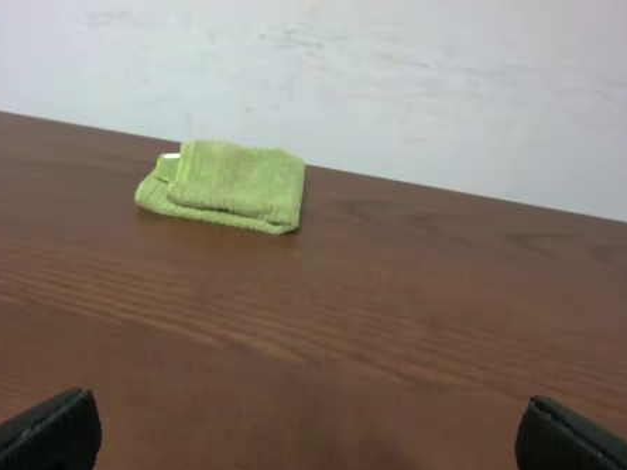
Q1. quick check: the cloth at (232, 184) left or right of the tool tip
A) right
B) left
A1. B

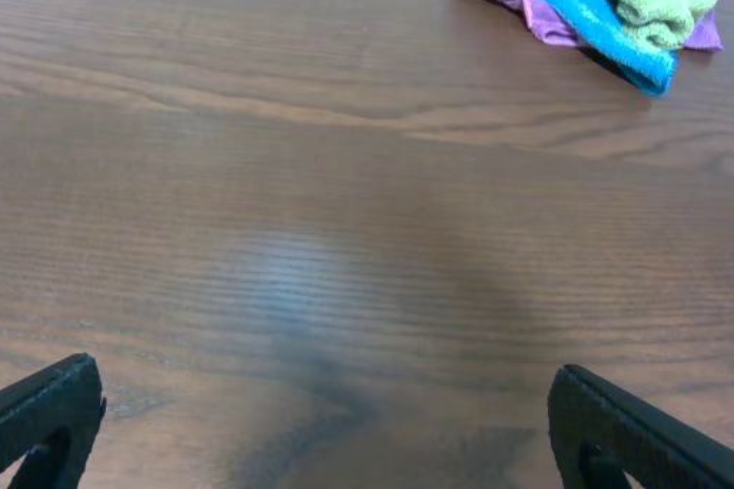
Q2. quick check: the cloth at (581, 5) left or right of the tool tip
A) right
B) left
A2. A

